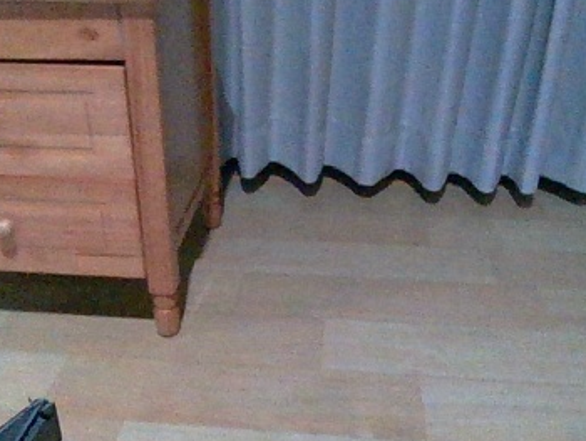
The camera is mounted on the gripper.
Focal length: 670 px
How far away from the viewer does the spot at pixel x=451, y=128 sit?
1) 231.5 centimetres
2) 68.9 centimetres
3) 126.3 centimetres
3)
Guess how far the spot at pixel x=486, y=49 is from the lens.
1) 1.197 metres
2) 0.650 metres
1)
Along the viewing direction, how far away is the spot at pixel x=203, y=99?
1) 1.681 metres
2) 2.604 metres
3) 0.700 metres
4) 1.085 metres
4)
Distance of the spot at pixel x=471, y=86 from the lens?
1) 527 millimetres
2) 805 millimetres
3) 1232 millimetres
3)
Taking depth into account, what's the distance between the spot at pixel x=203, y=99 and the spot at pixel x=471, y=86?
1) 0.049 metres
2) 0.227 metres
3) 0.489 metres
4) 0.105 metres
3)
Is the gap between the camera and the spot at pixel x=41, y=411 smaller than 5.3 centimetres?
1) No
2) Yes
1)
